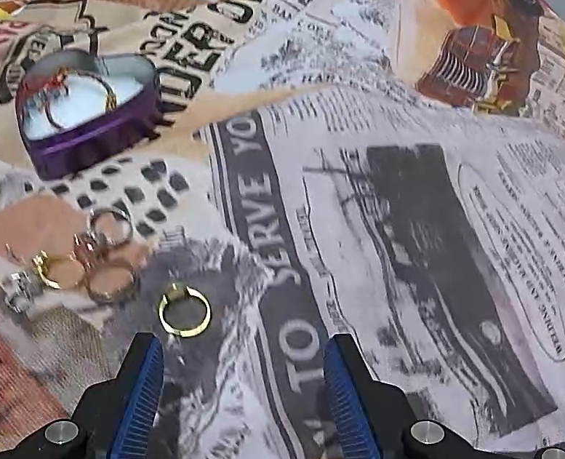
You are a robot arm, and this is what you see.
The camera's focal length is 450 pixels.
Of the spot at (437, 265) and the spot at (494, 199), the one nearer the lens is the spot at (437, 265).
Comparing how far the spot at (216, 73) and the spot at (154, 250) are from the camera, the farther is the spot at (216, 73).
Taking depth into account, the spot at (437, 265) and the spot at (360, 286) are 5.1 cm apart.
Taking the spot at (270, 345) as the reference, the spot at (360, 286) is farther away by 3.4 cm.
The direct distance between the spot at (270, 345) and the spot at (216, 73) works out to 22.8 cm.
